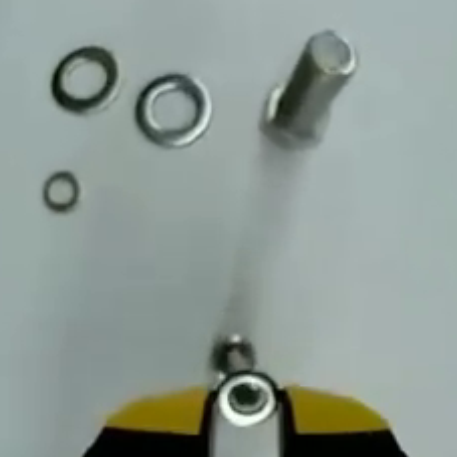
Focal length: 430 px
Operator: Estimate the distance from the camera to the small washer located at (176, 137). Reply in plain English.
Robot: Seen from the camera, the small washer located at (176, 137) lies at a depth of 192 mm.
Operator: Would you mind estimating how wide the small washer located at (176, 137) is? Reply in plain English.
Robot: The true width of the small washer located at (176, 137) is 35 mm.
